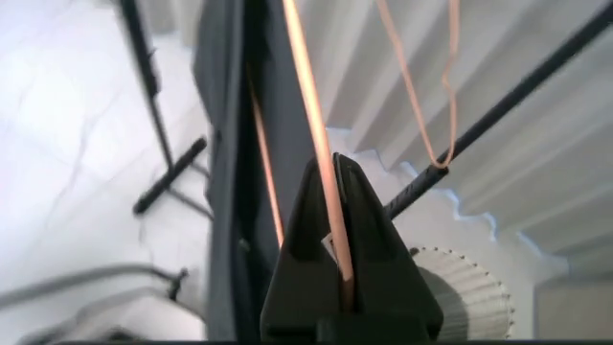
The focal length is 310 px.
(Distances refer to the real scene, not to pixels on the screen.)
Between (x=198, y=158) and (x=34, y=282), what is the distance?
0.662m

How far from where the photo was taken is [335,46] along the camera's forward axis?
122.1 centimetres

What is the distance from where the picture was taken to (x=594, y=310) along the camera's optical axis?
111.3 centimetres

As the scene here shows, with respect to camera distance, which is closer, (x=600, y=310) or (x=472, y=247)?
(x=600, y=310)

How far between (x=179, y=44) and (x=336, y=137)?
93.4 centimetres

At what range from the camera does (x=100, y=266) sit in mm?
1026

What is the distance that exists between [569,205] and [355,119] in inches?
35.10

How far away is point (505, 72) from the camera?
0.973 meters

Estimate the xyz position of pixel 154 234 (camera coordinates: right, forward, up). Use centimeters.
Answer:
(-53.5, 111.4, -22.3)

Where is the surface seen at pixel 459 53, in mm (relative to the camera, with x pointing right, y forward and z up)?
(494, 976, 378)

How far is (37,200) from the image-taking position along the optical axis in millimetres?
1086

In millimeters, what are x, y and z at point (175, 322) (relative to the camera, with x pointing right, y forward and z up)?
(-321, 774, -377)

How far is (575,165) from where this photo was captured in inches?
41.00

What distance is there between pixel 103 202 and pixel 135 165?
181 mm

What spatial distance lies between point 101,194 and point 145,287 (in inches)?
15.49

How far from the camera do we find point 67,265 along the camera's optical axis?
39.70 inches

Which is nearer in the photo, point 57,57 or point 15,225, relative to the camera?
point 15,225

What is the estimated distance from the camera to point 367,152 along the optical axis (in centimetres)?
148.6

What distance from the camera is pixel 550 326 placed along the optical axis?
121.4 cm

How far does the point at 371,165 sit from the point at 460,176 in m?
0.390

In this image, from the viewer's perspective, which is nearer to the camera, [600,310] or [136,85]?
[600,310]
